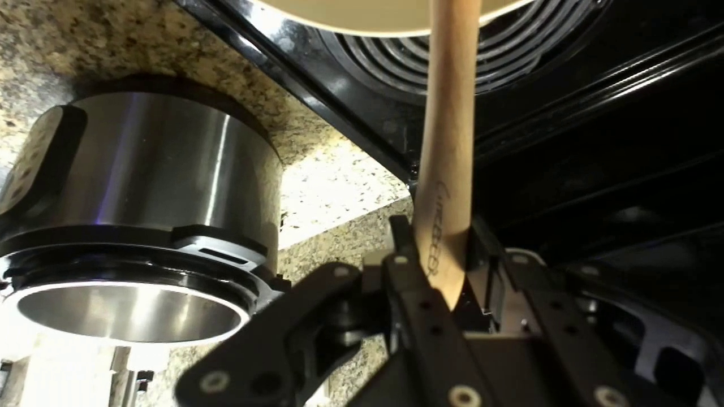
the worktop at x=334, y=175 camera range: 566 millimetres
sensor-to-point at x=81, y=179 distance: 321 millimetres
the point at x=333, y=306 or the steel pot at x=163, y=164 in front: The point at x=333, y=306
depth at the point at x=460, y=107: 157 millimetres
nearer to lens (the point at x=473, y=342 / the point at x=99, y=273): The point at x=473, y=342
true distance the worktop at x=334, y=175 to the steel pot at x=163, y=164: 256 millimetres
